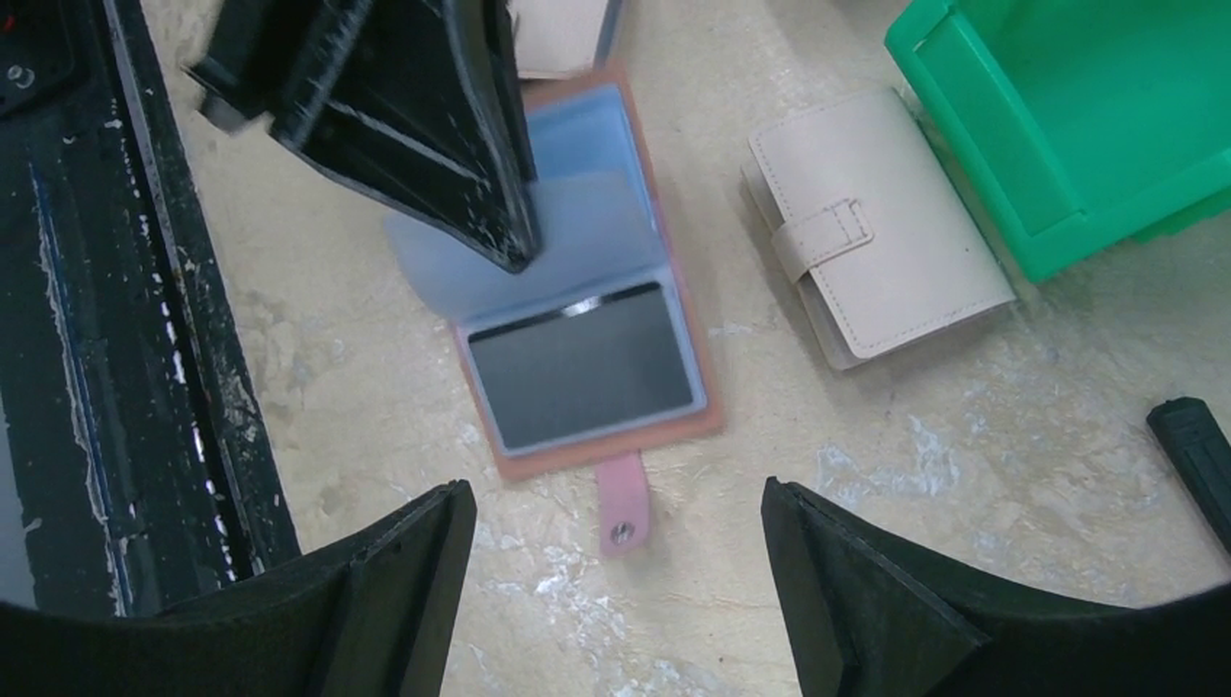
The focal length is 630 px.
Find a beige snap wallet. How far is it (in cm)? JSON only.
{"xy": [890, 267], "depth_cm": 24.3}
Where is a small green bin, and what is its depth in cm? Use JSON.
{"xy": [1074, 87], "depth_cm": 26.9}
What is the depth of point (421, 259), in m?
0.229
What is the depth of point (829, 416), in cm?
26.8
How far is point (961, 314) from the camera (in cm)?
23.7
